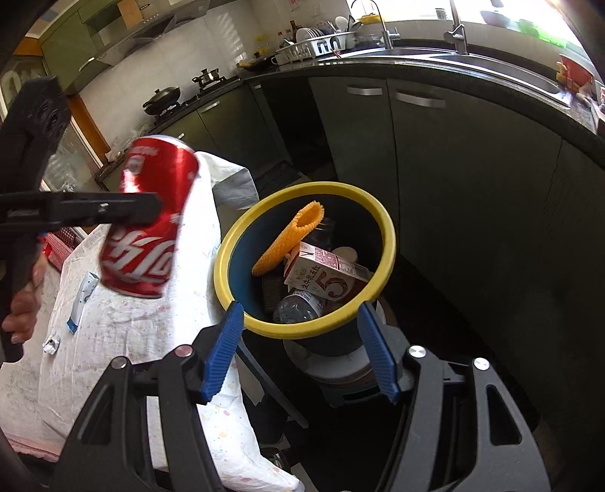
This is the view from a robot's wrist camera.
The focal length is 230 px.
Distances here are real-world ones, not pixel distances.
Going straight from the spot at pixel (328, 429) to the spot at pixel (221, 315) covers 64.5 centimeters.
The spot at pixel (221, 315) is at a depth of 27.8 centimeters.
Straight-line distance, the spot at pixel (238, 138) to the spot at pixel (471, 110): 154.2 centimeters.
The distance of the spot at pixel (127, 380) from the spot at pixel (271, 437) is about 75.7 centimeters.
